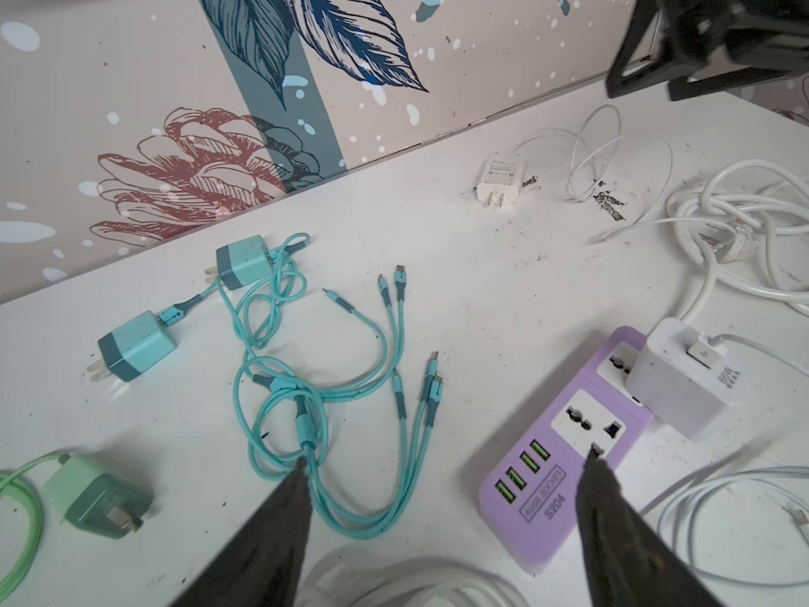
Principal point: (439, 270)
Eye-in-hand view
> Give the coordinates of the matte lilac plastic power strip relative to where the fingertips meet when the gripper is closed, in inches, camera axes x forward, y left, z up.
(4.5, -1.8, -3.3)
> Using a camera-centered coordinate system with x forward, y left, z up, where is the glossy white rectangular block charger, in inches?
(8.2, -5.2, -2.3)
